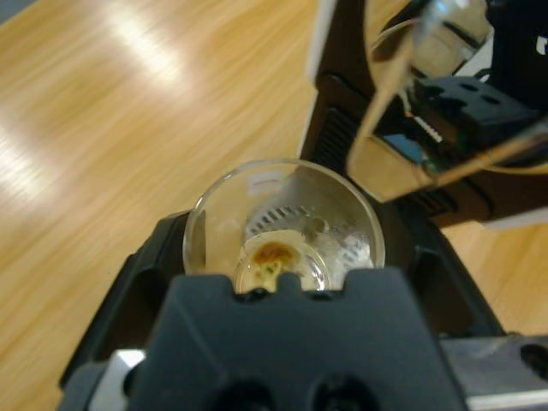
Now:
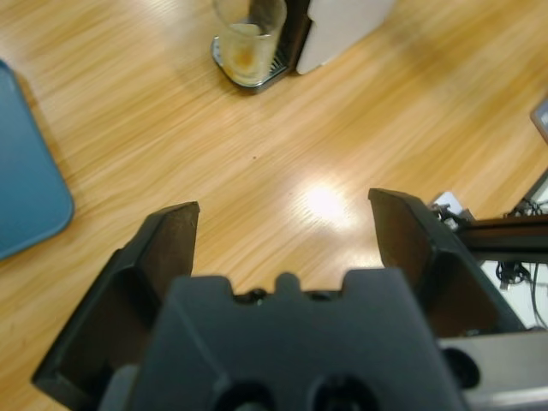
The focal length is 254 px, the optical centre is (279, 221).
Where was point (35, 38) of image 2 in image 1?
out of view
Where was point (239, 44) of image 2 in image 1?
hidden
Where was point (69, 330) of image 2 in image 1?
on the gripper
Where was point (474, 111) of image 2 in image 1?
out of view
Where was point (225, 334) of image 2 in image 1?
on the gripper
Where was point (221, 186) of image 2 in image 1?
out of view
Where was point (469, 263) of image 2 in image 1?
on the gripper
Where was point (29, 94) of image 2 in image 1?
out of view
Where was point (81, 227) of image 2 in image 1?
out of view
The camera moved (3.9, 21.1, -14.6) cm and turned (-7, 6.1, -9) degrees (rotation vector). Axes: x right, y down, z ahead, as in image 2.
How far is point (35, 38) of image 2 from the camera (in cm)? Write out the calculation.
Match in image 1: out of view, so can't triangulate
Depth by eye ≈ 30.3 cm
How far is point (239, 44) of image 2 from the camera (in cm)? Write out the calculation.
Match in image 1: hidden, so can't triangulate
Depth by eye ≈ 26.0 cm
